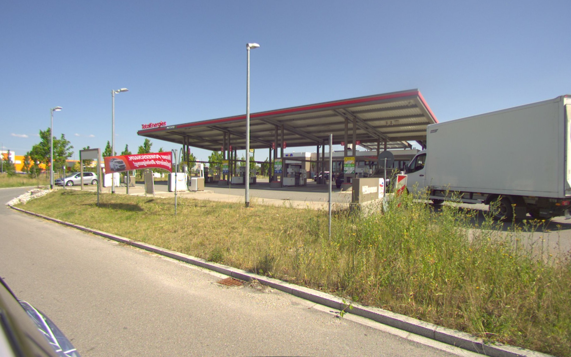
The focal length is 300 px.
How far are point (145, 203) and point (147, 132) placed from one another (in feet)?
86.2

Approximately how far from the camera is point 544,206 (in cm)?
787

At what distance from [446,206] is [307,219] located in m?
2.85

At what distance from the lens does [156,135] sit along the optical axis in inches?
1478

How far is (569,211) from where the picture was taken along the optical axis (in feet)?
23.4

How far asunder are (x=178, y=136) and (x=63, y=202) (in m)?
21.1

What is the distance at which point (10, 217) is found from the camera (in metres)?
12.8

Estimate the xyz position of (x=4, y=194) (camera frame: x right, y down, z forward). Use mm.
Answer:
(-23217, 1375, 24851)

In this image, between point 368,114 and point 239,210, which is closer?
point 239,210

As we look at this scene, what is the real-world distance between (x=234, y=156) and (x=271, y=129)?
1306 centimetres

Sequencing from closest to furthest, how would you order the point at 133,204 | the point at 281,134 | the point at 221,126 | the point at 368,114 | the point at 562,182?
the point at 562,182 → the point at 133,204 → the point at 368,114 → the point at 221,126 → the point at 281,134

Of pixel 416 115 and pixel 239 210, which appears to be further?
pixel 416 115

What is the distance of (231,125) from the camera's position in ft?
96.3

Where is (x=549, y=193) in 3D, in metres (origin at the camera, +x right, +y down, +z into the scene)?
(6.51, 0.37, 7.20)

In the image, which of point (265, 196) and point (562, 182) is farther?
point (265, 196)

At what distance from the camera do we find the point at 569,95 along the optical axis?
677cm

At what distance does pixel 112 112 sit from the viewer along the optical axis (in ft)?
46.8

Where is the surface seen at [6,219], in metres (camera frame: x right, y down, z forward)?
(-11.45, 1.69, 12.39)

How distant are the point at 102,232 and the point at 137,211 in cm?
227

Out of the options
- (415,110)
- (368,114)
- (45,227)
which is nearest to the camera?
(45,227)

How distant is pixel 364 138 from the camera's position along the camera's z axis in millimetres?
30926

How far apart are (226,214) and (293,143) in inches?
1160

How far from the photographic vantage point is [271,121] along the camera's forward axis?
26074 mm
